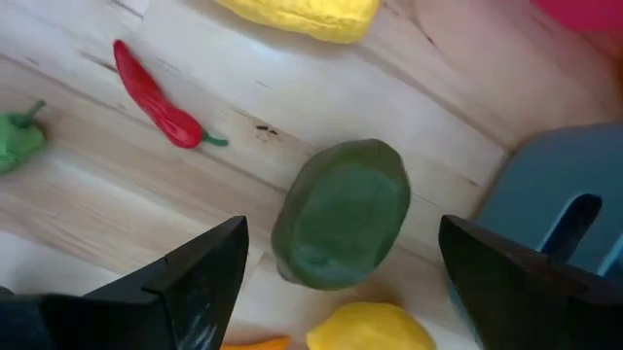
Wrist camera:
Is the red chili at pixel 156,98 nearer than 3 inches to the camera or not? No
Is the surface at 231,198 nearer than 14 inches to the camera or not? Yes
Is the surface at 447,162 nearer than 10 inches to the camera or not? Yes
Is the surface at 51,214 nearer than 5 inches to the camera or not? No
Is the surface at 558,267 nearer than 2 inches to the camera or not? No
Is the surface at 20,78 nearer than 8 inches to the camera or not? Yes
